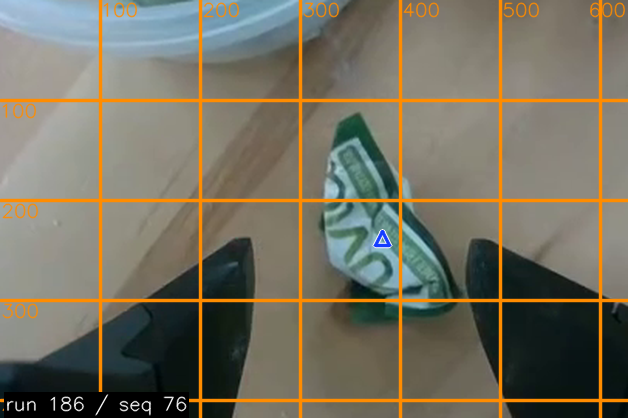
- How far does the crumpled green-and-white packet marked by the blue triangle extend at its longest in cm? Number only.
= 4.6
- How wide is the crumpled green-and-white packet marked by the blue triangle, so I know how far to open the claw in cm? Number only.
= 2.2
